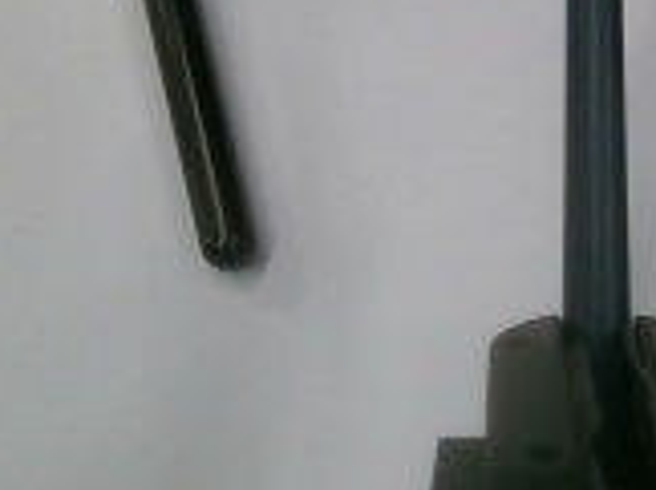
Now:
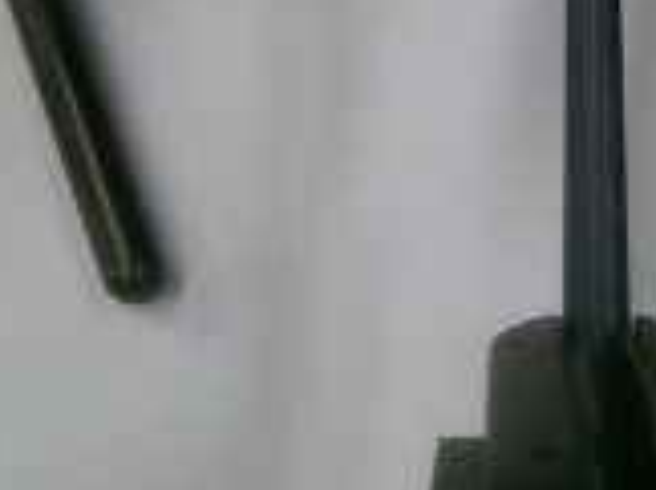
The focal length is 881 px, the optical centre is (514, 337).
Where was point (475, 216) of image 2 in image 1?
[536, 226]
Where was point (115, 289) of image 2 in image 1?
[210, 255]
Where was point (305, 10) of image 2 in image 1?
[401, 28]
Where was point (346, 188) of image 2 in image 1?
[423, 188]
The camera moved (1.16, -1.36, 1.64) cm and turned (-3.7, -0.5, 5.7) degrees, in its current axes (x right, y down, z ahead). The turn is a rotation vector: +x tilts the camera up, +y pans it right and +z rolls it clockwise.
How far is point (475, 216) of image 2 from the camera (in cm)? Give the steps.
In image 1: (536, 226)
Lens distortion: small
Without the rotation = (536, 226) rotated by (3.7, 0.5, -5.7) degrees = (530, 166)
Shift in x = 530 − 475 = 55 px
Pixels from centre = 530 − 514 = 16 px
Depth = (focal length × move right − pixels from centre × move ahead) / shift = (881 × 1.16 − 16 × 1.64) / 55 = (1021.96 − 26.24) / 55 = 995.72 / 55 = 18.1 cm
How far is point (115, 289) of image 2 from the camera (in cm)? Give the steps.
In image 1: (210, 255)
Lens distortion: small
Without the rotation = (210, 255) rotated by (3.7, 0.5, -5.7) degrees = (207, 228)
Shift in x = 207 − 115 = 92 px
Pixels from centre = 207 − 514 = -307 px
Depth = (focal length × move right − pixels from centre × move ahead) / shift = (881 × 1.16 − (-307) × 1.64) / 92 = (1021.96 − (-503.48)) / 92 = 1525.44 / 92 = 16.6 cm
